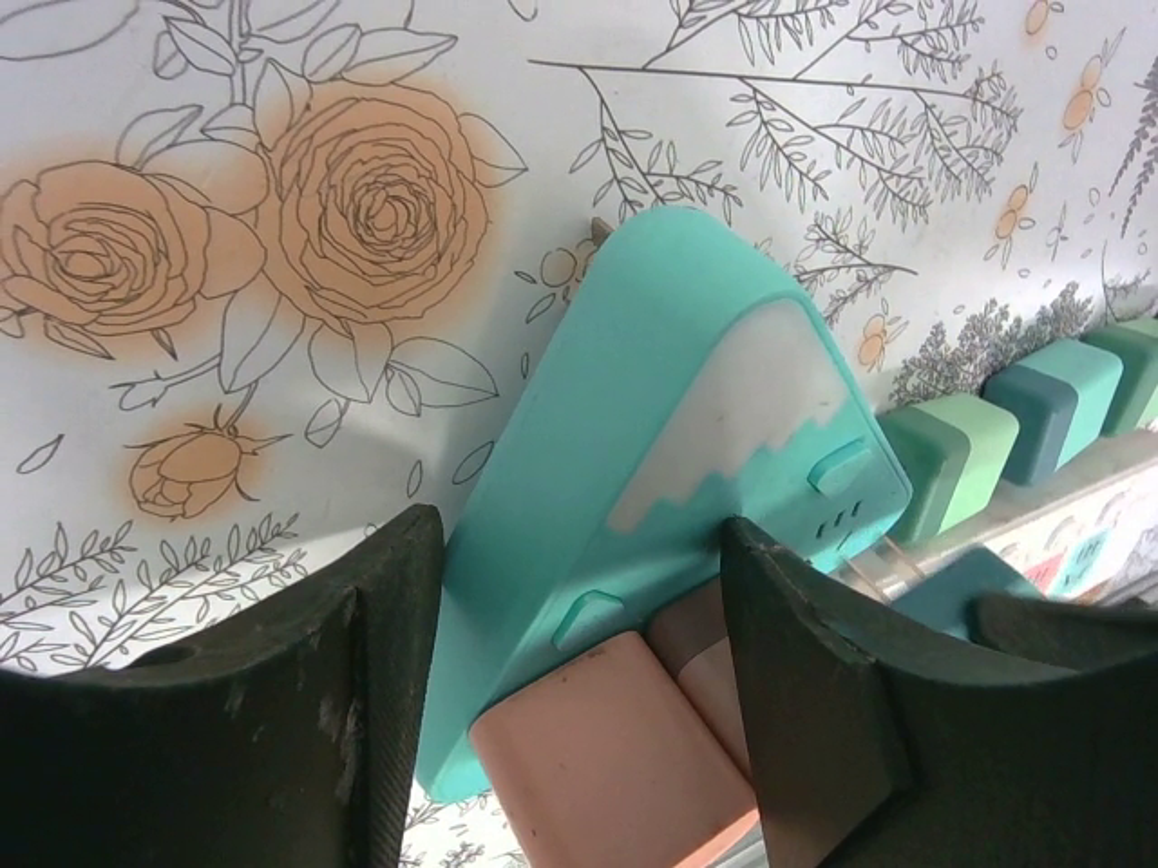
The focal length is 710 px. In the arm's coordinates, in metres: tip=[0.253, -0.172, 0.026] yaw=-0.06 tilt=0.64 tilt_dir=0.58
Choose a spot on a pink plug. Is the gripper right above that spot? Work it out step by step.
Pink plug: pixel (607, 749)
Spot straight below the gripper: (578, 524)
Offset right in the image ≈ -0.013 m (measured in the arm's xy plane; from this camera angle, the point appears right of the landing spot)
Offset up in the image ≈ -0.026 m
Image right, in the arm's axes = (cos(yaw), sin(yaw)) = (cos(-0.06), sin(-0.06)) = (0.998, -0.060)
Image up, in the arm's axes = (-sin(yaw), cos(yaw)) = (0.060, 0.998)
Move = offset right · image right + offset up · image up = -0.013 · (0.998, -0.060) + (-0.026) · (0.060, 0.998) = (-0.015, -0.025) m
Goal = tip + move = (0.253, -0.172) + (-0.015, -0.025) = (0.238, -0.197) m
Length of the move = √((-0.015)² + (-0.025)²) = 0.029 m
Lined up (within 0.02 m)? 0.029 ≥ 0.02, so no
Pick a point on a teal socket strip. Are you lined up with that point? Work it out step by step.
Teal socket strip: pixel (670, 436)
Spot straight below the gripper: (578, 524)
Offset right in the image ≈ 0.003 m
Offset up in the image ≈ 0.033 m
Image right, in the arm's axes = (cos(yaw), sin(yaw)) = (cos(-0.06), sin(-0.06)) = (0.998, -0.060)
Image up, in the arm's axes = (-sin(yaw), cos(yaw)) = (0.060, 0.998)
Move = offset right · image right + offset up · image up = 0.003 · (0.998, -0.060) + 0.033 · (0.060, 0.998) = (0.005, 0.033) m
Goal = tip + move = (0.253, -0.172) + (0.005, 0.033) = (0.258, -0.139) m
Length of the move = √(0.005² + 0.033²) = 0.033 m
Lined up (within 0.02 m)? 0.033 ≥ 0.02, so no
